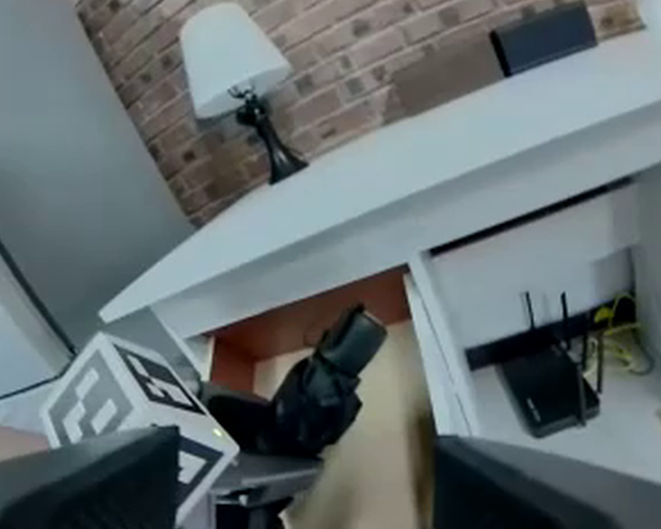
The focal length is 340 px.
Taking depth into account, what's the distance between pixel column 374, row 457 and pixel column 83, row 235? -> Around 59.3 cm
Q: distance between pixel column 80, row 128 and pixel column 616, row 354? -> Around 139.9 cm
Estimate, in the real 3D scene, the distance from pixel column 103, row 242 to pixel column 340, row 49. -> Around 65.1 cm
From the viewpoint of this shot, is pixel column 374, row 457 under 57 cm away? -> Yep
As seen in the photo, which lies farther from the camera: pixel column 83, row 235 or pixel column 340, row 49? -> Pixel column 340, row 49
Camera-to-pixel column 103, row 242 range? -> Around 57.5 cm
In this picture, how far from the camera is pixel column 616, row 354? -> Around 76.6 cm
